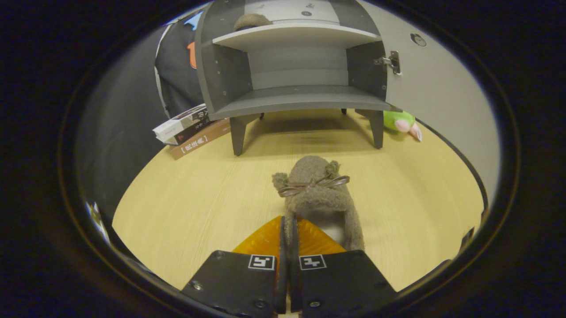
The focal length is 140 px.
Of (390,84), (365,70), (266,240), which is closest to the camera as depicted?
(266,240)

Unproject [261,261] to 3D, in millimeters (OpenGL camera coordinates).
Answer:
(-15, -68, -62)

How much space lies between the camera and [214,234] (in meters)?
0.165

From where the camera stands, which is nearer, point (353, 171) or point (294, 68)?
point (353, 171)

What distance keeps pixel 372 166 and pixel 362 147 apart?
85 mm

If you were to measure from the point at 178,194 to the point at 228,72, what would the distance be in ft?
1.149

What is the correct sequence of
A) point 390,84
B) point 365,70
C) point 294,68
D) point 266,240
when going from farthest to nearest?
point 294,68
point 365,70
point 390,84
point 266,240

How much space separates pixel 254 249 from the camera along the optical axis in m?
0.082

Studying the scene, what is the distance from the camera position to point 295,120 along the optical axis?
506 mm

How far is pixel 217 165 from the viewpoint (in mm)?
309

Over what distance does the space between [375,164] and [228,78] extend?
410 mm

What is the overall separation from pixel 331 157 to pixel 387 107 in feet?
0.569

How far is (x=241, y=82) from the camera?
0.351 metres

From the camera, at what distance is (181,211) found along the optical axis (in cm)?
19.9

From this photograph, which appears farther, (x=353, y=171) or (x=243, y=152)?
(x=243, y=152)

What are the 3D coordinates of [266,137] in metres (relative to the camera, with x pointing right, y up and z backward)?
(-0.061, 0.078, -0.411)

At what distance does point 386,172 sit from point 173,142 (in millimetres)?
569

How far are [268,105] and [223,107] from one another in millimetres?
114

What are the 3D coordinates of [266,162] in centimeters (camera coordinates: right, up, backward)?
(-4.3, -0.4, -30.3)

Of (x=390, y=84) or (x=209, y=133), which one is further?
(x=209, y=133)

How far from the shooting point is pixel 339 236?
5.34 inches

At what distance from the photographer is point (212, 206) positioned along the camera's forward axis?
211mm

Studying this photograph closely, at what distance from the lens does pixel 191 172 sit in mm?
296
